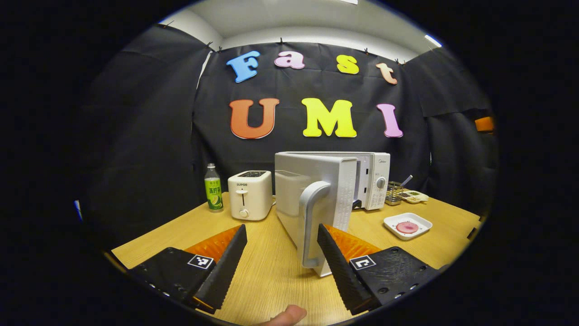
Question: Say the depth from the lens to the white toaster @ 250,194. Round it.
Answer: about 16 inches

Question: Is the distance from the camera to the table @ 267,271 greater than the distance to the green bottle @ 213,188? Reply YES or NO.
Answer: NO

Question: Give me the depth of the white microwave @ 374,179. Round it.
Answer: about 17 inches

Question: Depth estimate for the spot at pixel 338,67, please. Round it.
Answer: about 31 inches

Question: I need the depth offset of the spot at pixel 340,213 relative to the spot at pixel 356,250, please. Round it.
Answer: about 3 inches

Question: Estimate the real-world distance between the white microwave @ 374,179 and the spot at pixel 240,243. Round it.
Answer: about 19 inches

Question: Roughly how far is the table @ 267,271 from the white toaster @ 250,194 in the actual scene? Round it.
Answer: about 10 inches

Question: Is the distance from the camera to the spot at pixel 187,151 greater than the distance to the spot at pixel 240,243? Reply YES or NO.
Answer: YES

